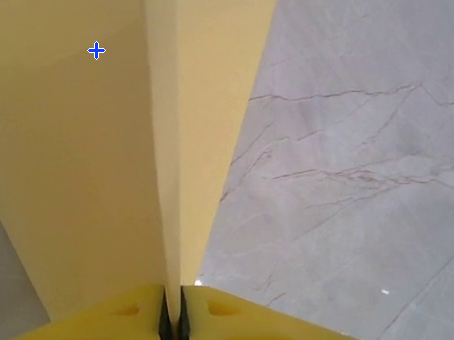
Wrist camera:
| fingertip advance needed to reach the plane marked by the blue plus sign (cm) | 3.9 |
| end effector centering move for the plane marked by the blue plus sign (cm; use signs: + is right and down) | (-1.8, -4.2) |
